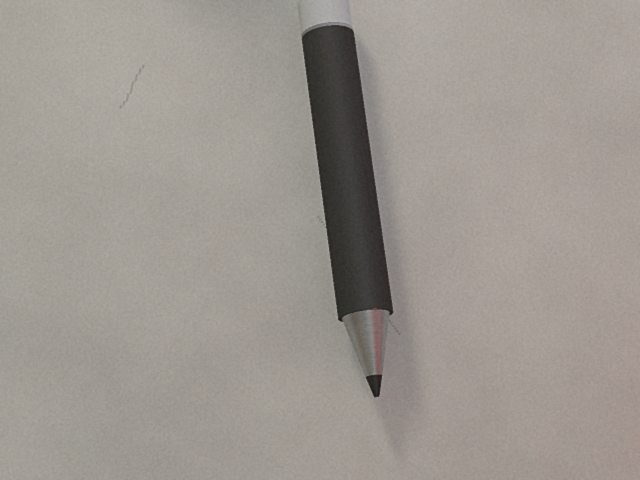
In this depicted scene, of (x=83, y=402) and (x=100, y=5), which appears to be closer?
(x=83, y=402)

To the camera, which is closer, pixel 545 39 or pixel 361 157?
pixel 361 157

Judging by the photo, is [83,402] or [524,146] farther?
[524,146]

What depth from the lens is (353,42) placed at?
427 mm

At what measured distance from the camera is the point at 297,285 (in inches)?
16.41

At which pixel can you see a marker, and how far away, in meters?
(347,180), 0.411 meters

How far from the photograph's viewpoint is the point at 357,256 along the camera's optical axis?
1.328ft

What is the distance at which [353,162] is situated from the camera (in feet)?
1.35

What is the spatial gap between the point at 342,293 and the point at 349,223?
0.02 metres

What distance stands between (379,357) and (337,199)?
45 mm

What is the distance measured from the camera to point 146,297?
412mm

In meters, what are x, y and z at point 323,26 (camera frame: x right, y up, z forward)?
(0.001, 0.061, 0.424)

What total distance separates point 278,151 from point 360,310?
56 mm

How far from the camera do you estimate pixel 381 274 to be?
0.41 metres

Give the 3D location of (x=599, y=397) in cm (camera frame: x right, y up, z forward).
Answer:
(7.8, -4.4, 41.5)

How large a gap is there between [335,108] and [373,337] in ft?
0.21

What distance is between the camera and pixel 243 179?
42.4 centimetres

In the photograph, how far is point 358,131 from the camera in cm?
41.6
